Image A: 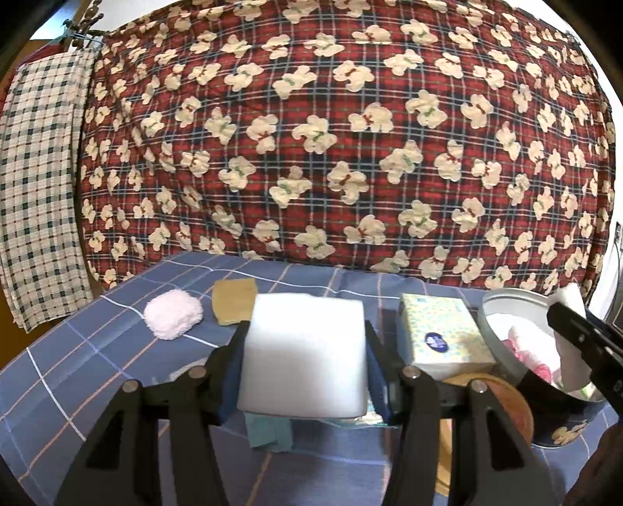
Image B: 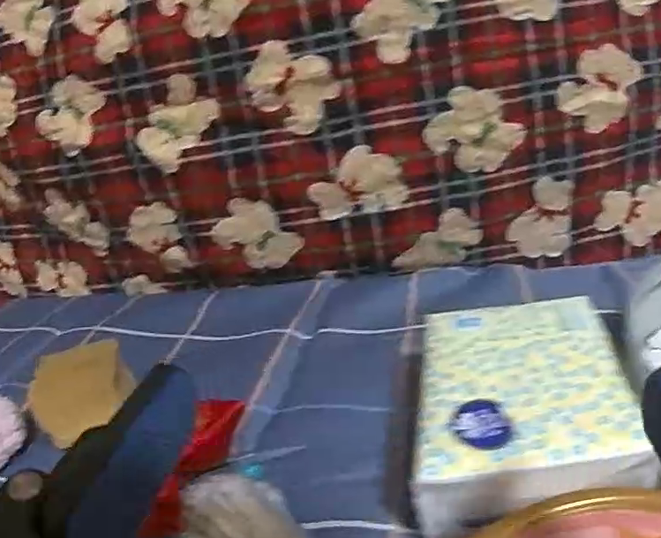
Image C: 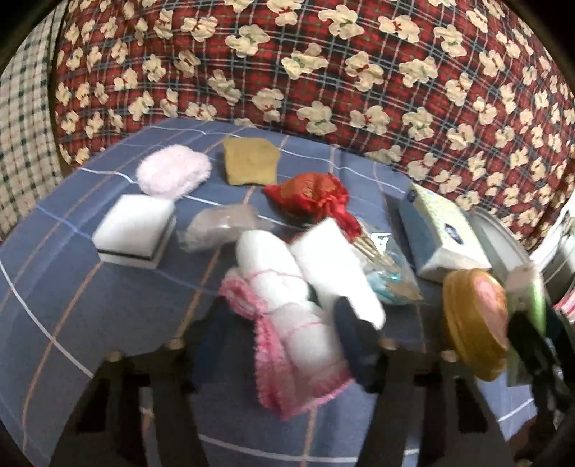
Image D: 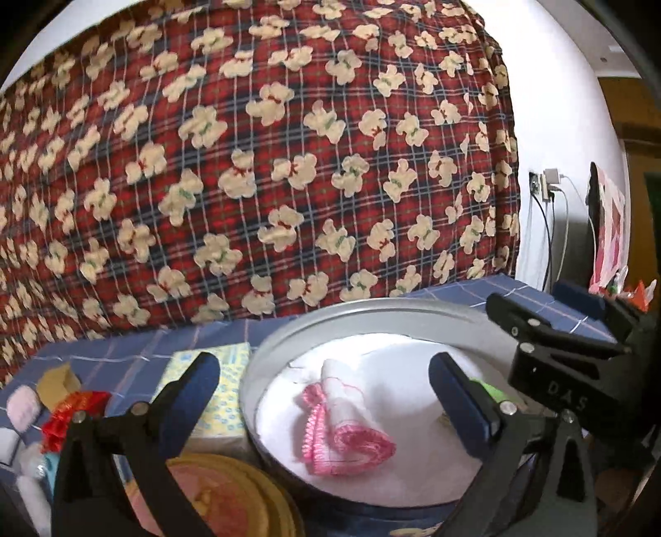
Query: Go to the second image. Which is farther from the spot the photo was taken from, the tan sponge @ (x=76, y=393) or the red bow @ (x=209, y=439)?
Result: the tan sponge
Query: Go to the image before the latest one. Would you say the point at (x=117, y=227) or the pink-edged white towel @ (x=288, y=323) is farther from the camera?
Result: the point at (x=117, y=227)
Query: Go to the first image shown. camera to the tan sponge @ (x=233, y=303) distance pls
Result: 11.0 in
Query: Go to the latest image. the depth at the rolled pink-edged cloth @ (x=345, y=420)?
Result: 5.9 in
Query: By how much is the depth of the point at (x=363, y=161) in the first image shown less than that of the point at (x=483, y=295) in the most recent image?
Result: 3.2 in
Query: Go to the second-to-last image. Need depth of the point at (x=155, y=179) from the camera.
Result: 7.1 in
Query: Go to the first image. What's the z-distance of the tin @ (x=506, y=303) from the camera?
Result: 11.2 in
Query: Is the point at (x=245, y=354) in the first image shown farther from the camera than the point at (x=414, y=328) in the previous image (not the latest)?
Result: nope
